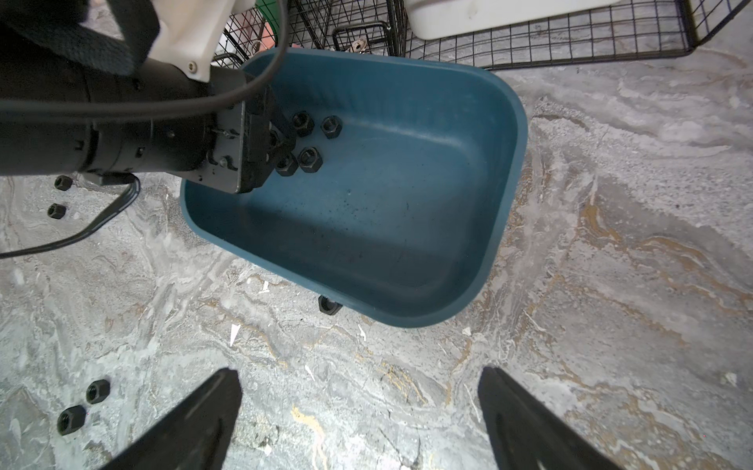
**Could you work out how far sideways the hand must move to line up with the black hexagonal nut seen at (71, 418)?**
Something like 29.5 cm left.

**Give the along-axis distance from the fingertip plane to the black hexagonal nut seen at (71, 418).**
The black hexagonal nut seen at (71, 418) is 9.4 cm ahead.

